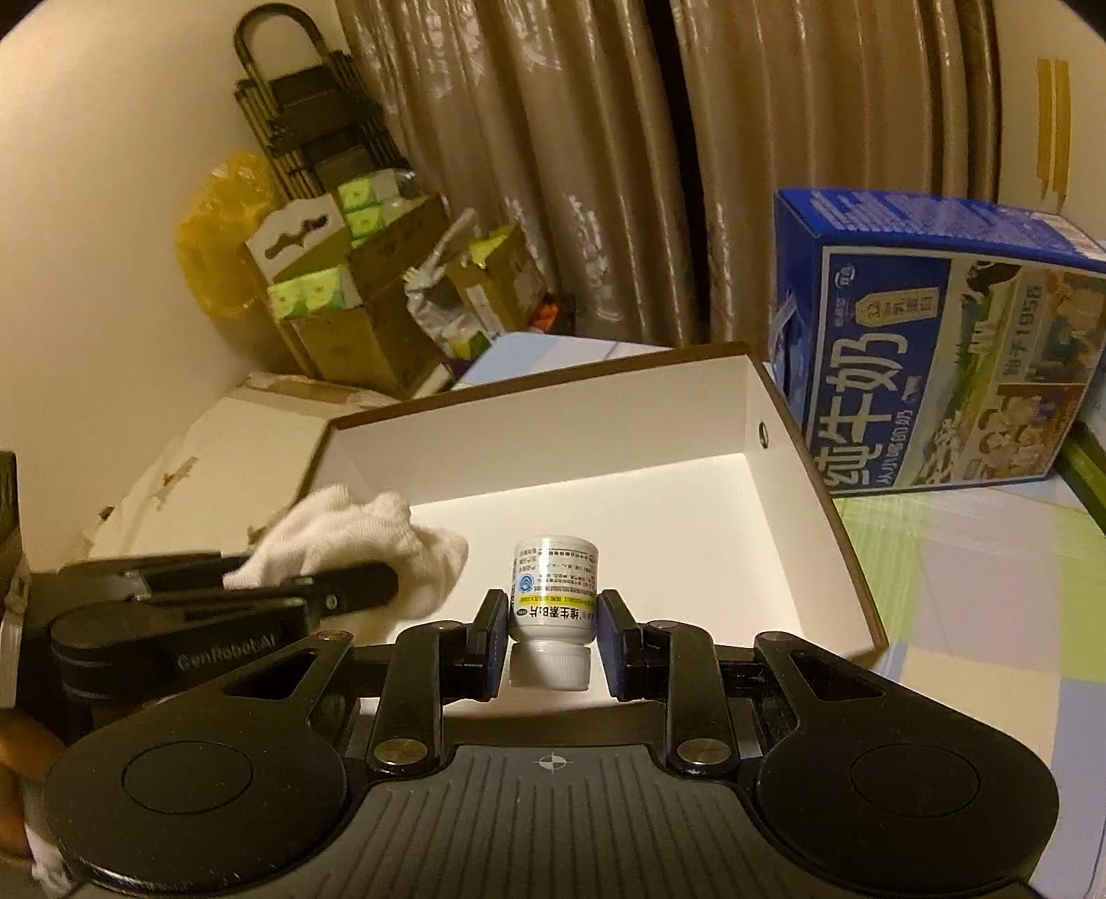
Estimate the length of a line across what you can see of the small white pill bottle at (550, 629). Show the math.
Actual span ≈ 4.1 cm
Endpoints: (547, 689), (556, 535)
Apparent span = √((556 − 547)² + (689 − 535)²) = 154 px
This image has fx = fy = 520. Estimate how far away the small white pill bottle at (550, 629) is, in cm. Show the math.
Distance from the camera = focal length × actual span ÷ apparent span = 520 × 4.1 ÷ 154 = 13.8 cm
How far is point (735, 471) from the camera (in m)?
0.417
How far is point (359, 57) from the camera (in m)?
1.288
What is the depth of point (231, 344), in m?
1.408
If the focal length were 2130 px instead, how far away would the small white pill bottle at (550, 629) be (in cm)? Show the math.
Distance from the camera = focal length × actual span ÷ apparent span = 2130 × 4.1 ÷ 154 = 56.7 cm
